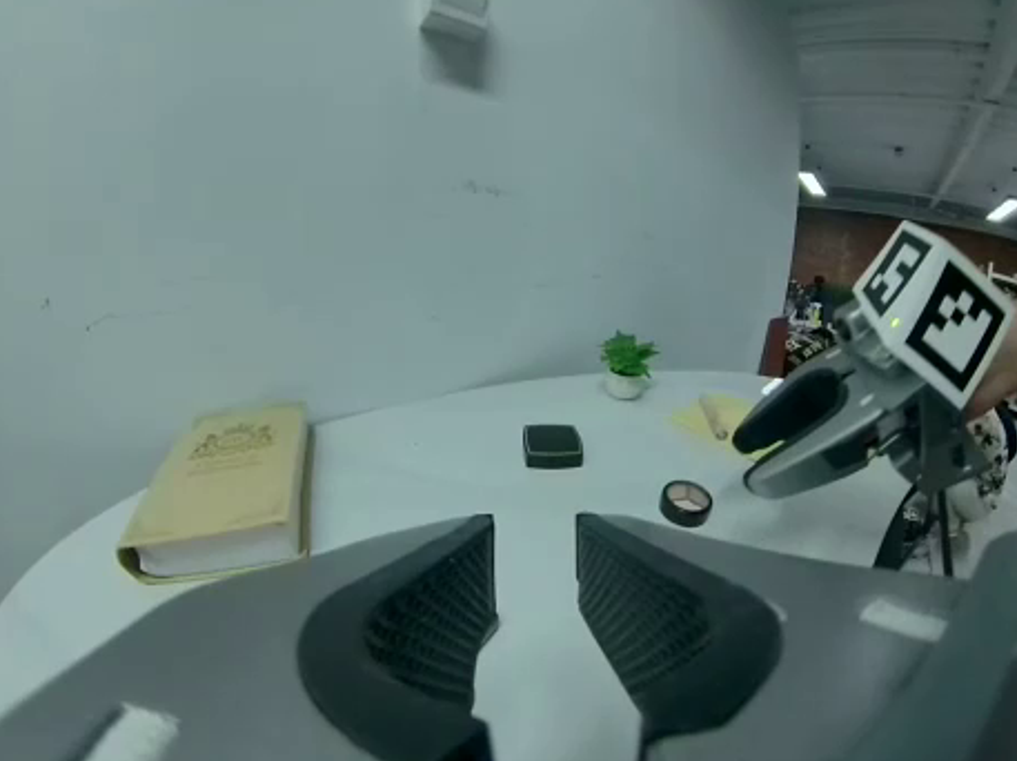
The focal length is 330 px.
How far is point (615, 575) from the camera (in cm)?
8.3
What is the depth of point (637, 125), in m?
0.622
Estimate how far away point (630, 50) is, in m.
0.553
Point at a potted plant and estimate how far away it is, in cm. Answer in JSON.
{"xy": [624, 357], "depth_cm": 50.3}
